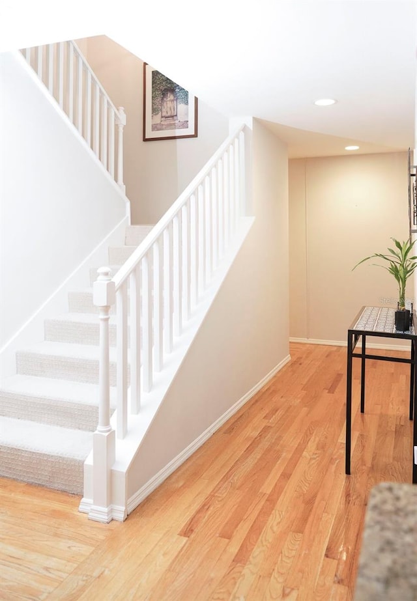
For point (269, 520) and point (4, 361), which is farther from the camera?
point (4, 361)

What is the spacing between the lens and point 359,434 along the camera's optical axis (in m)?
3.22

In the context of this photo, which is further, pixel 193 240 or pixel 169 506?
pixel 193 240

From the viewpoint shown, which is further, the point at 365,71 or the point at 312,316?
the point at 312,316

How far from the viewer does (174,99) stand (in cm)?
510

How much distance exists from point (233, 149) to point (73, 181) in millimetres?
1265

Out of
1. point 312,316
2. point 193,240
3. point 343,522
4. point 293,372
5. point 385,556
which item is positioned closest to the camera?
point 385,556

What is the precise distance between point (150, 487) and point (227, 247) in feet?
6.15

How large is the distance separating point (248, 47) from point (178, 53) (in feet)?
1.24

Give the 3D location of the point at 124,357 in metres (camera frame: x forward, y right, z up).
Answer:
(2.28, -0.40, -0.27)

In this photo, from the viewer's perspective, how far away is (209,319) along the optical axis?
10.3 ft

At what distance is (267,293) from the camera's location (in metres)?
4.44

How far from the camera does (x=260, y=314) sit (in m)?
4.27

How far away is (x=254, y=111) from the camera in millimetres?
3711

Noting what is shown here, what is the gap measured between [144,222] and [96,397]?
9.75 feet

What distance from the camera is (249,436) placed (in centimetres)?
321

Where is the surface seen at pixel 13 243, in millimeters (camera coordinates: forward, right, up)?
(3172, -1288, 374)

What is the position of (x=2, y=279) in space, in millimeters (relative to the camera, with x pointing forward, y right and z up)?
(3111, -1335, 135)

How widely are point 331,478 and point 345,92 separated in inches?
95.7

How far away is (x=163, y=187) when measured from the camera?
524 cm

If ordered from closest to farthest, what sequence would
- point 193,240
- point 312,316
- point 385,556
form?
1. point 385,556
2. point 193,240
3. point 312,316

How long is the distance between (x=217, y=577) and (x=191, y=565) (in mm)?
124

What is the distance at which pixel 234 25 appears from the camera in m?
2.24
